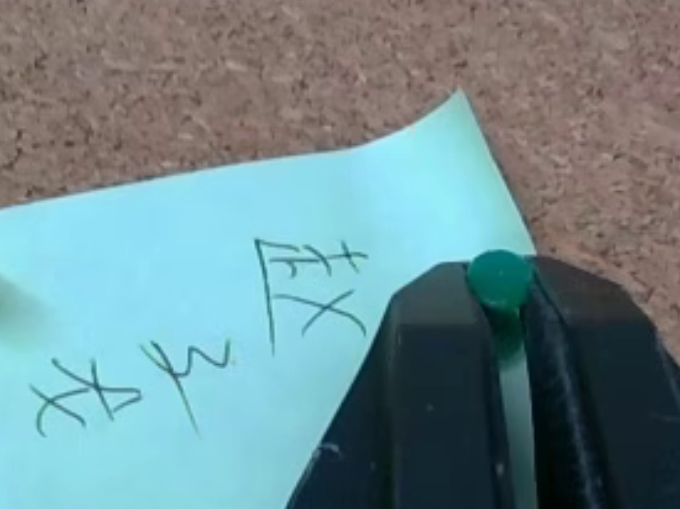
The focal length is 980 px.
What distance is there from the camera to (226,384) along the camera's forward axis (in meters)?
0.107

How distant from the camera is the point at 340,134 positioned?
0.412 feet

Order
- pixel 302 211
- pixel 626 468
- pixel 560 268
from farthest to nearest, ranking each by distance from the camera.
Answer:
1. pixel 302 211
2. pixel 560 268
3. pixel 626 468

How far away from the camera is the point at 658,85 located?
12.9 cm

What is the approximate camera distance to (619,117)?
4.97 inches

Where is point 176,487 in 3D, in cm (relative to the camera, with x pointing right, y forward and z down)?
(-1.7, 10.2, 2.4)

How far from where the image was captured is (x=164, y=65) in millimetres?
132

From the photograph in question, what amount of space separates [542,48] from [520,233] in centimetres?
3.2

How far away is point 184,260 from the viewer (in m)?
0.116

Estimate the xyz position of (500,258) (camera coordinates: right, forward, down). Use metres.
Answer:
(0.017, 0.099, 0.000)

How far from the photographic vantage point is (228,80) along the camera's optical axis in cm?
13.1

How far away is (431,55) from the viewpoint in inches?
5.20

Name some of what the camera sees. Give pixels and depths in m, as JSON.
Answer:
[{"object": "green note", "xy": [189, 376], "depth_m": 0.108}, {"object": "green pushpin", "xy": [498, 280], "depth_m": 0.097}]

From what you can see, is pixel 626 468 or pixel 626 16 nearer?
pixel 626 468

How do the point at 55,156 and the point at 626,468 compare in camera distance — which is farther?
the point at 55,156

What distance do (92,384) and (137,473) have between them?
0.038 feet

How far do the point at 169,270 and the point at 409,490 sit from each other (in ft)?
0.187

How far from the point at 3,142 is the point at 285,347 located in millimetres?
47
